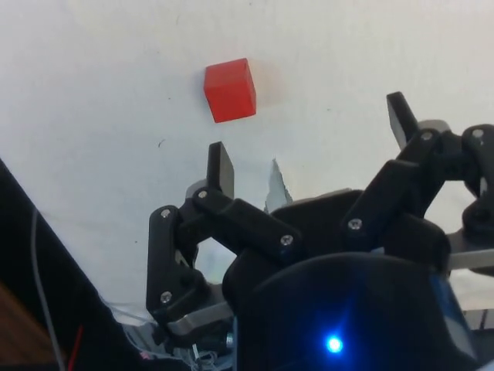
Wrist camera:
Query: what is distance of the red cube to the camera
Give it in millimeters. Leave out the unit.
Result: 518
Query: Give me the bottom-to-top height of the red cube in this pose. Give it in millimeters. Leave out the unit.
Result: 51
